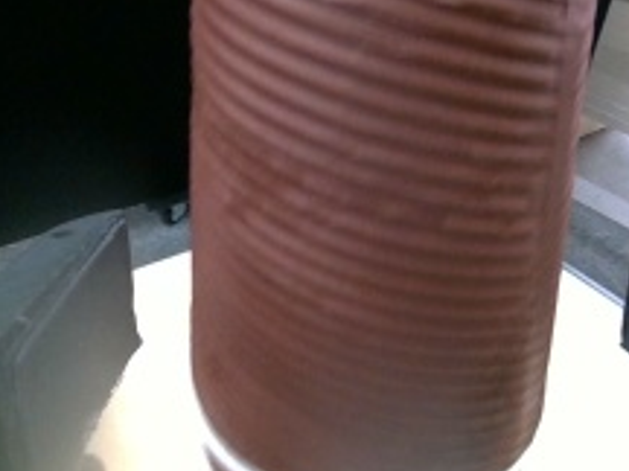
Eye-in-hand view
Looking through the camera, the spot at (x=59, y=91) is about 893 millimetres away.
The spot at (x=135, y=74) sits 914 millimetres from the camera.
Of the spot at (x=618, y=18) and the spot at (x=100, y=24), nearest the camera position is the spot at (x=100, y=24).
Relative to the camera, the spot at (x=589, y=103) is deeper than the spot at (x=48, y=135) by 841 millimetres.
